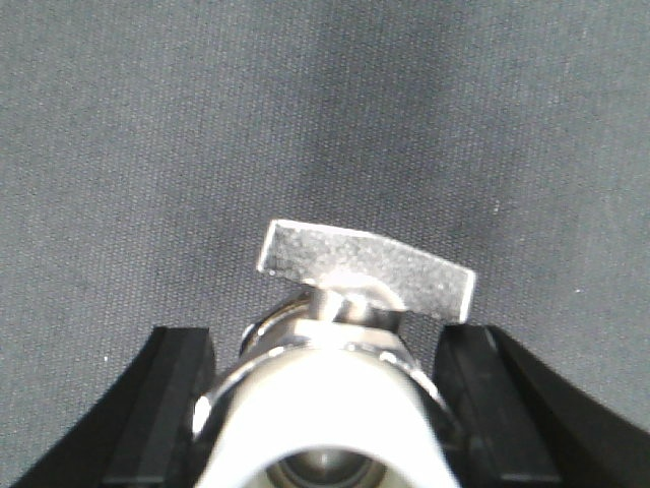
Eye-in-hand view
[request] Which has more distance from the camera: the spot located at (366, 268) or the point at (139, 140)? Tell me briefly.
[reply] It would be the point at (139, 140).
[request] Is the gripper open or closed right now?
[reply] Open, around a metal object
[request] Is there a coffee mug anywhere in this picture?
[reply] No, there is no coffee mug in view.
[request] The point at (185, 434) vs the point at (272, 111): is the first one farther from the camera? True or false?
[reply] false
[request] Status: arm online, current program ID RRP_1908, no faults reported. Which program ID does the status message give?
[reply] RRP_1908
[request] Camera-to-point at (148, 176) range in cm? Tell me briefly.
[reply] That's 21.6 cm.
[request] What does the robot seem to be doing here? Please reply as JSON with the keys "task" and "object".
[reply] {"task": "reaching for or gripping an object", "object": "shiny metal fitting with a flat silver piece on top"}
